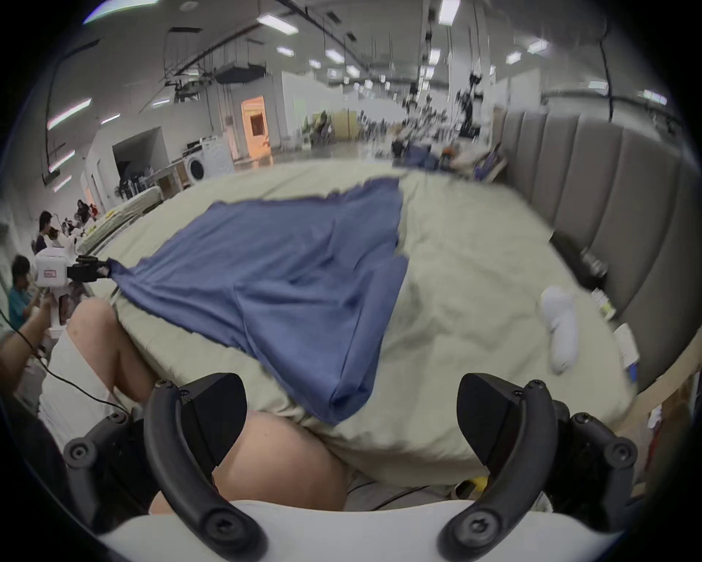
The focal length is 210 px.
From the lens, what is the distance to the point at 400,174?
2.297ft

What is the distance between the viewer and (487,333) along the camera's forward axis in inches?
7.89

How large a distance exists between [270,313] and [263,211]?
0.34m

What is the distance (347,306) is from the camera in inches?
9.35

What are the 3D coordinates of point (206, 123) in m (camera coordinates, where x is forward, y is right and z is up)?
(4.768, -5.147, 5.599)

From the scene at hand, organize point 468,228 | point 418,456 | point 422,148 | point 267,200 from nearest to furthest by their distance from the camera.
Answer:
point 418,456
point 468,228
point 267,200
point 422,148

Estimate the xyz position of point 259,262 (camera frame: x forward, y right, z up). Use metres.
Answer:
(0.307, -0.145, 0.029)

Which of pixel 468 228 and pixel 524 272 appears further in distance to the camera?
pixel 468 228

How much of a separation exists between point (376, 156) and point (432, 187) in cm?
387.9

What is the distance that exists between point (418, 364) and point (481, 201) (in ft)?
1.75

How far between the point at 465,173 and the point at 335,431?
91.1 cm

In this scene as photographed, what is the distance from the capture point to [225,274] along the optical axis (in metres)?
0.29

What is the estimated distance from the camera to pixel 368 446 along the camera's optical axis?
0.438ft

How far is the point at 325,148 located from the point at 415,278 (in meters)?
6.69

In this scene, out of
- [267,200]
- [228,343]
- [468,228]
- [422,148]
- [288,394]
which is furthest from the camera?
[422,148]

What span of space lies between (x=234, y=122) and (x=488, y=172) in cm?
864.2

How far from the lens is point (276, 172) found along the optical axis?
0.86 meters

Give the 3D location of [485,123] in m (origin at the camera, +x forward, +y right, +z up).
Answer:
(1.534, 1.491, 1.750)

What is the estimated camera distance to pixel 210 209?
21.46 inches

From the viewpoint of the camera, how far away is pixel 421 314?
0.23 meters

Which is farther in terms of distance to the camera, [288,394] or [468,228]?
[468,228]

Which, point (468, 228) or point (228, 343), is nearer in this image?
point (228, 343)

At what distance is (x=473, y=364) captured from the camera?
0.18 metres
